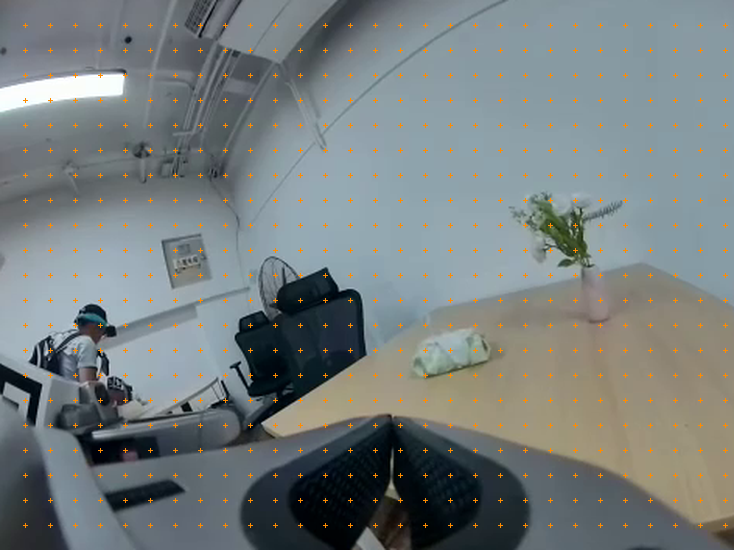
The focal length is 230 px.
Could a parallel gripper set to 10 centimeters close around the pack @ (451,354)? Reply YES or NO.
YES
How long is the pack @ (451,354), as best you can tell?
16.2 centimeters
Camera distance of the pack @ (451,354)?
47.0 centimeters
